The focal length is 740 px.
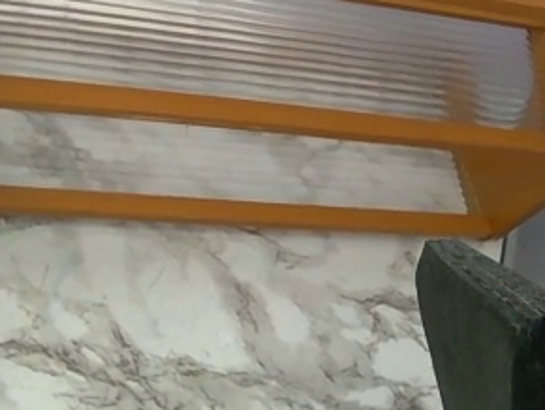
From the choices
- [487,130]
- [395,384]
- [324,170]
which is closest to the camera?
[487,130]

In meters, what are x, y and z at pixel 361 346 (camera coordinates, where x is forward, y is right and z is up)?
(0.601, 0.070, -0.112)

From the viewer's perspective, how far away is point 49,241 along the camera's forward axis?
1.799 ft

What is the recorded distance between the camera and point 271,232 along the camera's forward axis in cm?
61.9

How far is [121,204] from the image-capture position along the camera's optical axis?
55.7 cm

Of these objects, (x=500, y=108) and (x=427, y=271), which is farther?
(x=500, y=108)

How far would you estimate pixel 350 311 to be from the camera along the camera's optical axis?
2.007 feet

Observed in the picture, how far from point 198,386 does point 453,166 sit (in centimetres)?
33.1

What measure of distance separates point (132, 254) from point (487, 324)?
0.474 meters

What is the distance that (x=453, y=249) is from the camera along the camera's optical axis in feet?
0.447

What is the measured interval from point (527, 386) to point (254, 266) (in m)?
0.501

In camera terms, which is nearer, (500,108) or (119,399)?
(119,399)

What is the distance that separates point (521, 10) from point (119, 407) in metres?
0.360

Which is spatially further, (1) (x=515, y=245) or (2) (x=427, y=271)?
(1) (x=515, y=245)

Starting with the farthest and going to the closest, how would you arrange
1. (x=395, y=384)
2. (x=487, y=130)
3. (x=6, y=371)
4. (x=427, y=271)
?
(x=395, y=384), (x=487, y=130), (x=6, y=371), (x=427, y=271)

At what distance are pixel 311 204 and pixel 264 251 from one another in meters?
0.065

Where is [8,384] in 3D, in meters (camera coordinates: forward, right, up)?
(0.495, -0.178, -0.120)

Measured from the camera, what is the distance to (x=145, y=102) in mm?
438

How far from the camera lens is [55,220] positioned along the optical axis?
55.6 cm

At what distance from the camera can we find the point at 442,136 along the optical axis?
0.510 meters

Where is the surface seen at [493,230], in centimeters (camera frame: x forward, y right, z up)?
(67.3, 19.6, -2.2)

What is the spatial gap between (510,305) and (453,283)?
0.90 inches

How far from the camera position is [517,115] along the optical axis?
0.613 meters
